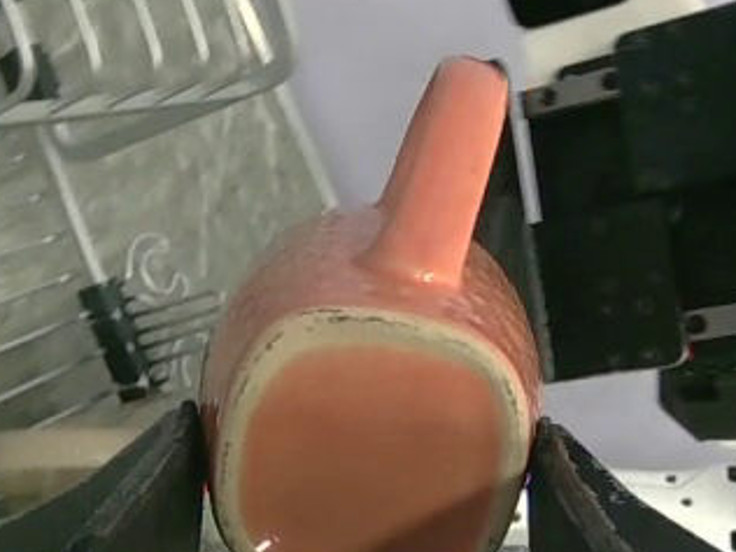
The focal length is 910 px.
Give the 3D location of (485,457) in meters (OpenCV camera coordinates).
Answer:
(0.017, 0.026, 0.127)

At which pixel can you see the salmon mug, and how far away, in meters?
(366, 392), 0.125 meters

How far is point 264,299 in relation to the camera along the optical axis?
137 millimetres

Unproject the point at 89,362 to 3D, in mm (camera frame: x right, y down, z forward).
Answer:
(-176, 55, 584)

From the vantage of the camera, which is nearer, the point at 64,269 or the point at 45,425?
the point at 45,425

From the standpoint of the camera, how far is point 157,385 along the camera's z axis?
544 millimetres

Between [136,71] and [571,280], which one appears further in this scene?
[136,71]

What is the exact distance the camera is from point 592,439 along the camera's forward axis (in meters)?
0.907

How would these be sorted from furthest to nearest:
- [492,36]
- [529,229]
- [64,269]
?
[492,36], [64,269], [529,229]

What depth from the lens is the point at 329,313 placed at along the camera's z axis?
0.125 m

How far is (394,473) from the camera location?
0.419ft

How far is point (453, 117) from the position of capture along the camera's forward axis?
151 millimetres

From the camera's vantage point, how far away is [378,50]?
0.836 m

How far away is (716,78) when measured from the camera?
0.864 feet

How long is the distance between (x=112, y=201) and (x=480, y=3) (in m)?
0.357

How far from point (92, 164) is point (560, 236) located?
43.1cm

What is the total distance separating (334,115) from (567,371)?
0.641 m

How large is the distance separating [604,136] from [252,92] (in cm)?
20.2
